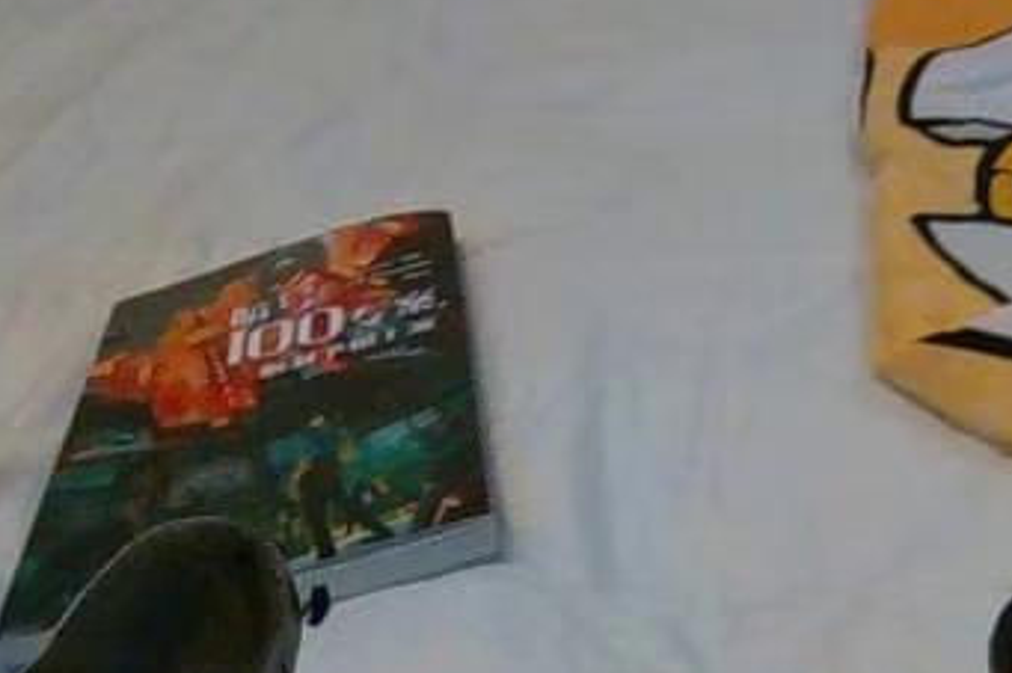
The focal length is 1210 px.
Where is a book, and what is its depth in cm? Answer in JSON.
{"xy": [286, 389], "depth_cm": 39.1}
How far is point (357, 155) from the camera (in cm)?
53.8
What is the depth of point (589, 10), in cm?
61.6
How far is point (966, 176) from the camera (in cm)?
41.1
